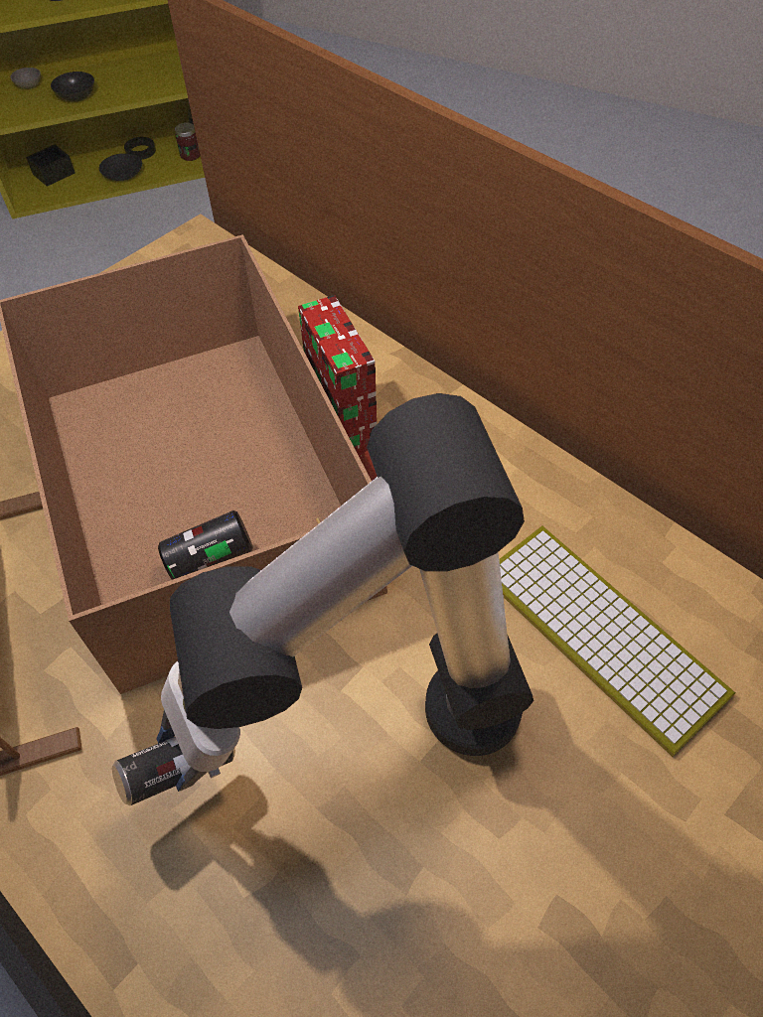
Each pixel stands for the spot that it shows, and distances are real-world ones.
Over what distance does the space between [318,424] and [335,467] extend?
0.072 meters

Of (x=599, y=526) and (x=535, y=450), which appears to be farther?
(x=535, y=450)

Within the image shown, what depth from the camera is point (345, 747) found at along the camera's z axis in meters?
1.095

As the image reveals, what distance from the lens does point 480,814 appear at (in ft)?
3.422

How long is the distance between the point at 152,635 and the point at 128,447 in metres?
0.445

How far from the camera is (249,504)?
1319mm

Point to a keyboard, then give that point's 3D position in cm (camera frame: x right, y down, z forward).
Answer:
(611,641), at (32.2, 18.6, 115.8)

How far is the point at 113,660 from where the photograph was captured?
1068mm

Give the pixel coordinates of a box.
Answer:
(341, 366)

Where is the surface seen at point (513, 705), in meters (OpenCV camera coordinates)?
(0.157, 0.236, 0.990)

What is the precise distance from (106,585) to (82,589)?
137 mm

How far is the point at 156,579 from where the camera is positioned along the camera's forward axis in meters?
1.242

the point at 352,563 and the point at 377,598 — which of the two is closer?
the point at 352,563

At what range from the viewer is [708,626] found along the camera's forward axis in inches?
46.78

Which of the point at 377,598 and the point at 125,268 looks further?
the point at 125,268

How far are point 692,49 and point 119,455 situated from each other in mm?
2734

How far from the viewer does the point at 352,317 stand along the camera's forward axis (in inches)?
61.73

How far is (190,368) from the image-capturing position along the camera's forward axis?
1.492 meters

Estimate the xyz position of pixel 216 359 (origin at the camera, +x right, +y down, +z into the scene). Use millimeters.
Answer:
(-301, -272, 1506)
